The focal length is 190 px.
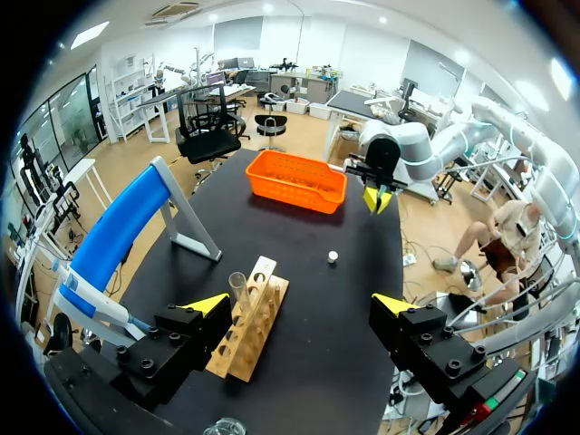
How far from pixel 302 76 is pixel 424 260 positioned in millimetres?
3644

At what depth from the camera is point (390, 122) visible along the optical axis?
56.57 inches

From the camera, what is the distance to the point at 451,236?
1.706 metres

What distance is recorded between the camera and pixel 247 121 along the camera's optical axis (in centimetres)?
279.7

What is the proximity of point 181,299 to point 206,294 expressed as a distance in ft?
0.213

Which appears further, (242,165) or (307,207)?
(242,165)

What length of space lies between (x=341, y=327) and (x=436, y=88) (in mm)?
5662

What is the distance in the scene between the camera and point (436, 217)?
1.847m

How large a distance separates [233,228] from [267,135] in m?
1.586

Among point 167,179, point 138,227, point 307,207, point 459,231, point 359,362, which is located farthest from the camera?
point 459,231

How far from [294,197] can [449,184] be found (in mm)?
2661

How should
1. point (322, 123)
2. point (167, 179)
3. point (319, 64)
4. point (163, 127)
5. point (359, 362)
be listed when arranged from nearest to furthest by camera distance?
point (167, 179) < point (359, 362) < point (163, 127) < point (322, 123) < point (319, 64)

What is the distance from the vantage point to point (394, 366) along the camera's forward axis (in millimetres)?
313

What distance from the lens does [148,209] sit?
0.793 feet

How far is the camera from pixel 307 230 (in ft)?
1.750

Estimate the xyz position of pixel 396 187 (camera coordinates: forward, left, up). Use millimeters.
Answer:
(364, -204, 84)

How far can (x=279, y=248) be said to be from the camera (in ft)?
1.597

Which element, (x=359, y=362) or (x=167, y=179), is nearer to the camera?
(x=167, y=179)

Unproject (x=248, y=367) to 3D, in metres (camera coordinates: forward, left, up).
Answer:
(0.289, 0.098, -0.271)

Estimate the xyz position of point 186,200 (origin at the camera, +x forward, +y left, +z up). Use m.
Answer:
(0.318, 0.215, 0.050)

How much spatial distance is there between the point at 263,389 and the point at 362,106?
2.218 metres

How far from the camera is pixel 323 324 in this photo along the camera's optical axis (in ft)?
1.233

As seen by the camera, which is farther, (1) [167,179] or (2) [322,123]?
(2) [322,123]
